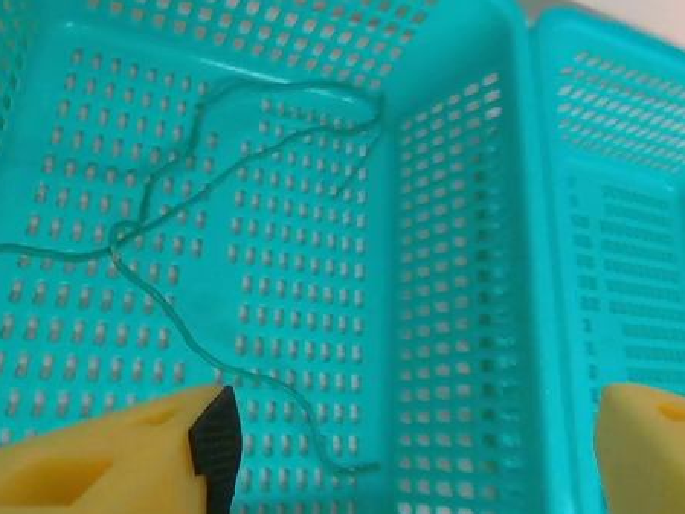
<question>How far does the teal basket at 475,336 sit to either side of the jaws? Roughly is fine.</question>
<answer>Right: 30 millimeters.</answer>
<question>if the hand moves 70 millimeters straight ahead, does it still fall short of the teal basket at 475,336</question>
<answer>Yes.</answer>
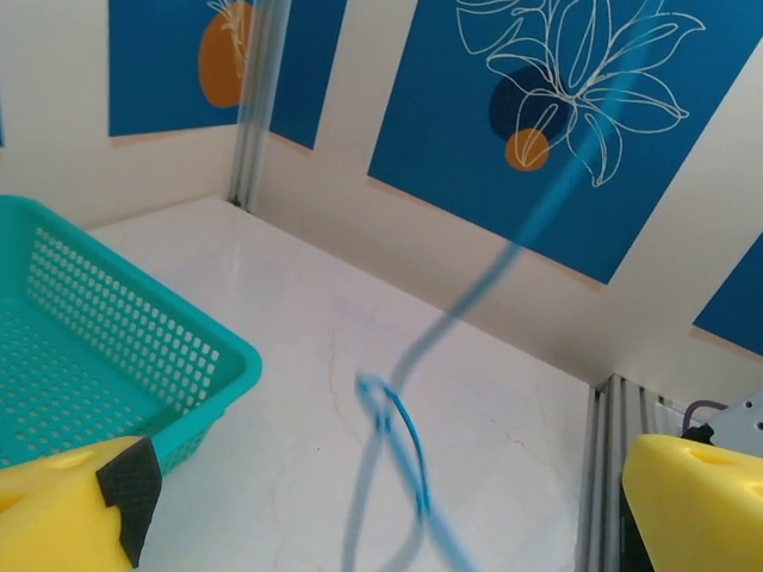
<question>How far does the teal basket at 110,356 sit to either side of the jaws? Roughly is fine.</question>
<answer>Left: 263 millimeters.</answer>
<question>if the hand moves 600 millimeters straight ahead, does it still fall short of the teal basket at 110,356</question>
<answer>No.</answer>
